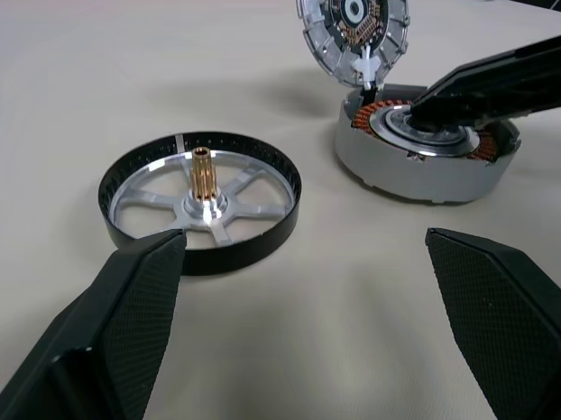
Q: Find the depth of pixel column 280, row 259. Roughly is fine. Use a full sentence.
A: The distance from the camera to pixel column 280, row 259 is 0.15 m.
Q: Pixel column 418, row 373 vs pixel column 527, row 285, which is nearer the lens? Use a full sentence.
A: Measured from the camera, the closer of pixel column 418, row 373 and pixel column 527, row 285 is pixel column 527, row 285.
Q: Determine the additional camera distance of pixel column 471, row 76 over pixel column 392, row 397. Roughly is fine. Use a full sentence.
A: From the viewpoint, pixel column 471, row 76 is farther than pixel column 392, row 397 by approximately 0.07 m.
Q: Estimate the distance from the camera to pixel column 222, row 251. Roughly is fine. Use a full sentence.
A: Pixel column 222, row 251 lies at roughly 0.13 m from the camera.
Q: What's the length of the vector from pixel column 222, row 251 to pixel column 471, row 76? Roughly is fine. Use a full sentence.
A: Taking depth into account, pixel column 222, row 251 and pixel column 471, row 76 are 0.15 m apart.
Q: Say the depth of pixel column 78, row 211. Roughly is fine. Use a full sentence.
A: The distance between the camera and pixel column 78, row 211 comes out to 0.16 m.
